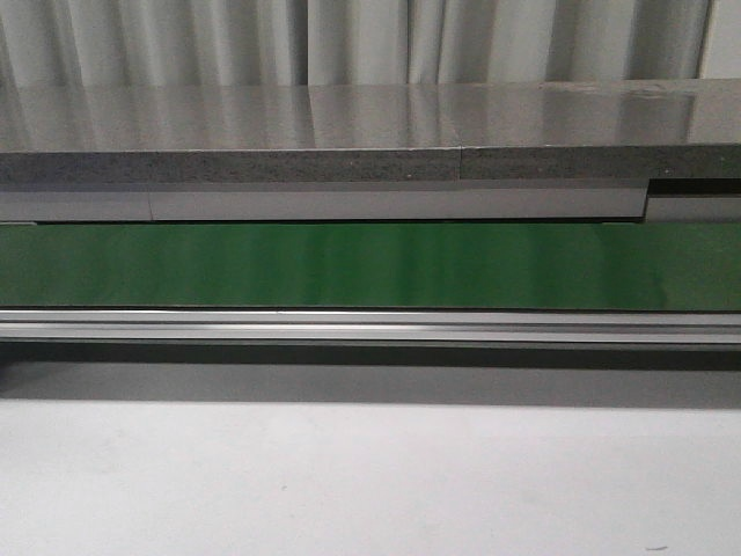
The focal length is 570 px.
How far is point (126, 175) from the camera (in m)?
0.670
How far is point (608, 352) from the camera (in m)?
0.424
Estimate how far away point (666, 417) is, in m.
0.360
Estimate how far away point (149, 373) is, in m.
0.413
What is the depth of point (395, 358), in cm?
42.5
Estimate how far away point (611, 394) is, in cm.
38.0
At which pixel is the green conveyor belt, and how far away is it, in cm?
(513, 266), 40.5 cm
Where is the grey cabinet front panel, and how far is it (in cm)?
(659, 200), 67.1 cm
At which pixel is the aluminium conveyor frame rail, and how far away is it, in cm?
(16, 326), 37.6 cm
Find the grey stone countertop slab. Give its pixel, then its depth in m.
(689, 129), 1.207 m
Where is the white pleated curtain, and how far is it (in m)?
(45, 44), 1.271 m
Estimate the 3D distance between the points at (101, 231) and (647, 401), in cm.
44.3
